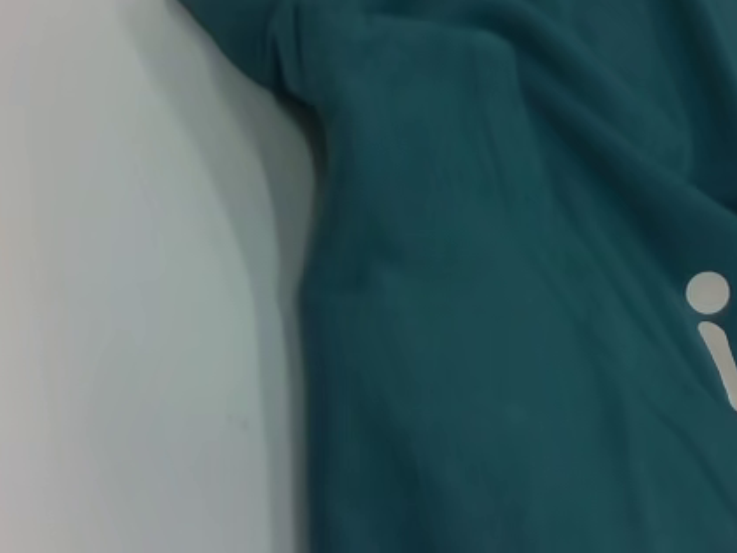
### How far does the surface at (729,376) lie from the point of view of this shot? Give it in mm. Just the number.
326

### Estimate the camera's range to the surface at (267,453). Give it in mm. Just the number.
224

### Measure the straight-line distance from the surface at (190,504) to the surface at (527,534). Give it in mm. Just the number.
78

